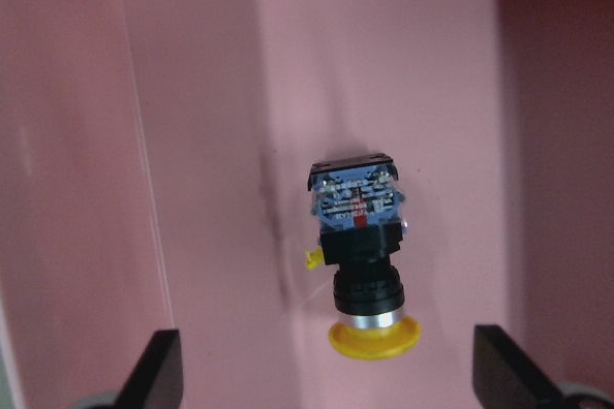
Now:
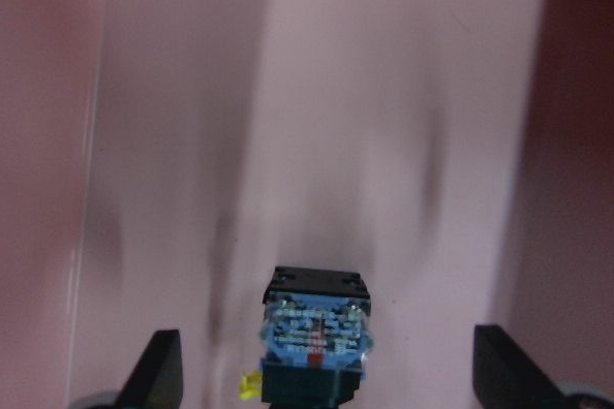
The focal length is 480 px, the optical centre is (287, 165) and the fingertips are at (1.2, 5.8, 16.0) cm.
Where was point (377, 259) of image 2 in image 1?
[397, 140]
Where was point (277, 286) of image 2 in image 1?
[316, 170]
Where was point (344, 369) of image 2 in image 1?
[386, 223]
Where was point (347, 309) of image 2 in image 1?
[377, 175]
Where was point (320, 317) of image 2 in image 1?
[356, 186]
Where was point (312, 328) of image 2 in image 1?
[352, 196]
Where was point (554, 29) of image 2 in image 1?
out of view
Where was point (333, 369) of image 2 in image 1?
[376, 225]
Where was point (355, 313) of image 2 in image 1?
[384, 176]
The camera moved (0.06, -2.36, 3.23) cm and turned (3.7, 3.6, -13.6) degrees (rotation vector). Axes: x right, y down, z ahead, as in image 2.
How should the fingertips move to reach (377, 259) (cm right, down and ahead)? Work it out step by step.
Same point in image 1: (397, 140)
Lens distortion: small
Without the rotation = (397, 140) rotated by (-3.7, -3.6, 13.6) degrees = (365, 194)
Parallax in y = 194 - 259 = -65 px
Pixels from centre = 194 - 165 = 29 px
Depth = (focal length * move down - pixels from centre * move ahead) / parallax = (480 * (-2.36) - 29 * 3.23) / (-65) = (-1132.8 - 93.67) / (-65) = -1226.47 / (-65) = 18.9 cm
Right of the camera = (x - centre x) * depth / focal length = (377 - 287) * 18.9 / 480 = 3.5 cm
Down from the camera = (y - centre y) * depth / focal length = (259 - 165) * 18.9 / 480 = 3.7 cm
From the fingertips = (right, down, depth) - fingertips = (3.5, 3.7, 18.9) - (1.2, 5.8, 16.0) = (2.3, -2.1, 2.9) cm
If I closed now, would that point be between the fingertips? no
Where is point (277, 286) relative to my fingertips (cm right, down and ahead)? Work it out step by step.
Same point in image 1: (316, 170)
Lens distortion: small
Without the rotation = (316, 170) rotated by (-3.7, -3.6, 13.6) degrees = (280, 204)
Parallax in y = 204 - 286 = -82 px
Pixels from centre = 204 - 165 = 39 px
Depth = (focal length * move down - pixels from centre * move ahead) / parallax = (480 * (-2.36) - 39 * 3.23) / (-82) = (-1132.8 - 125.97) / (-82) = -1258.77 / (-82) = 15.4 cm
Right of the camera = (x - centre x) * depth / focal length = (277 - 287) * 15.4 / 480 = -0.3 cm
Down from the camera = (y - centre y) * depth / focal length = (286 - 165) * 15.4 / 480 = 3.9 cm
From the fingertips = (right, down, depth) - fingertips = (-0.3, 3.9, 15.4) - (1.2, 5.8, 16.0) = (-1.5, -1.9, -0.6) cm
If I closed now, would that point be between the fingertips? no
